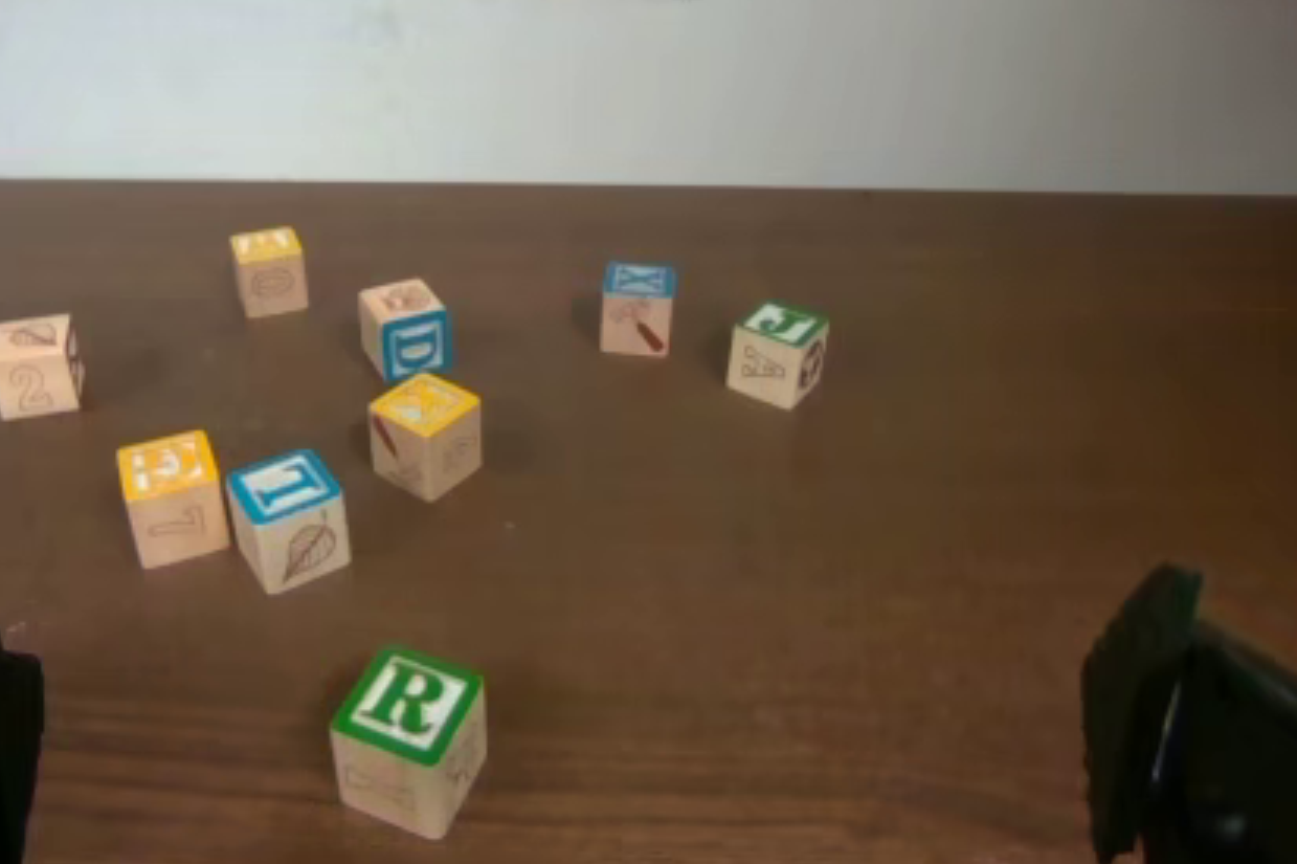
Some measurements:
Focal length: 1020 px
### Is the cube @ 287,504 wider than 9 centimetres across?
No.

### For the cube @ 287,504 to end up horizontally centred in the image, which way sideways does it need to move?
Right.

